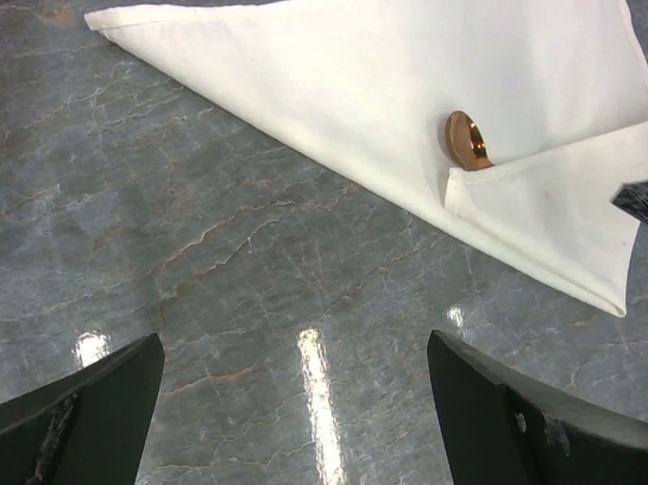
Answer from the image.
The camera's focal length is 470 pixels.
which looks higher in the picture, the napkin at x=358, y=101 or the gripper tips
The napkin at x=358, y=101.

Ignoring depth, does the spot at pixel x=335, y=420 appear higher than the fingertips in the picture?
No.

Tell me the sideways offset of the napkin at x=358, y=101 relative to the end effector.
Right: 1.9 inches.

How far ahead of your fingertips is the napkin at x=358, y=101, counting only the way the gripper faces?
10.3 inches.

